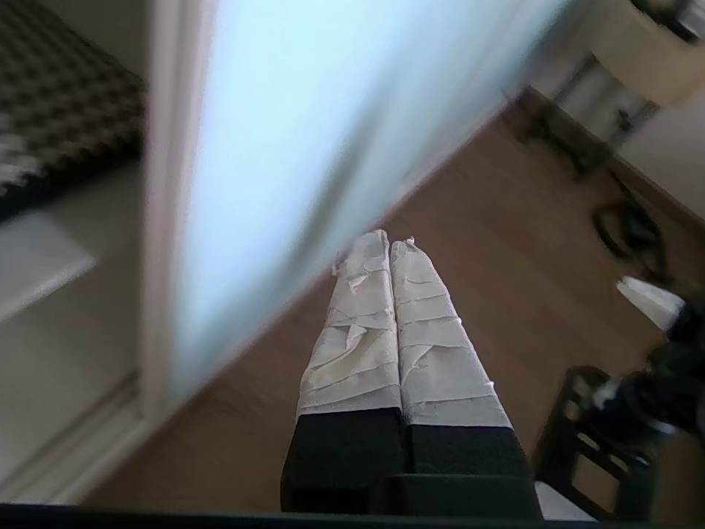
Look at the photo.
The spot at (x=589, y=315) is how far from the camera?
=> Approx. 179.9 cm
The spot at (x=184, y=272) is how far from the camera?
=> Approx. 49.0 cm
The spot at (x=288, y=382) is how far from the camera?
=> Approx. 111.0 cm
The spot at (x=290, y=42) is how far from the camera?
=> Approx. 39.2 cm
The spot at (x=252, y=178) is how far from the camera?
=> Approx. 49.0 cm
